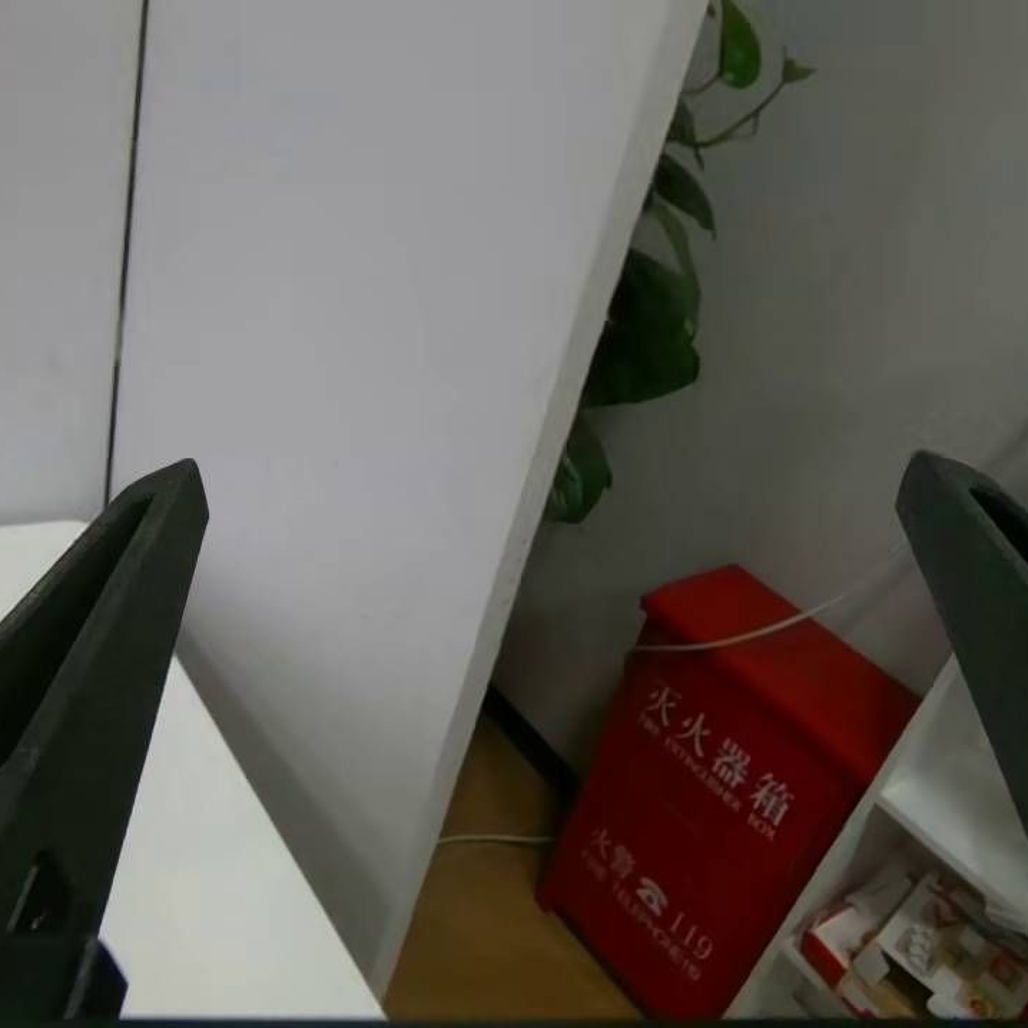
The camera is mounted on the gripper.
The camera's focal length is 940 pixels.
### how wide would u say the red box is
31.8 centimetres.

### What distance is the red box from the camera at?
109.6 centimetres.

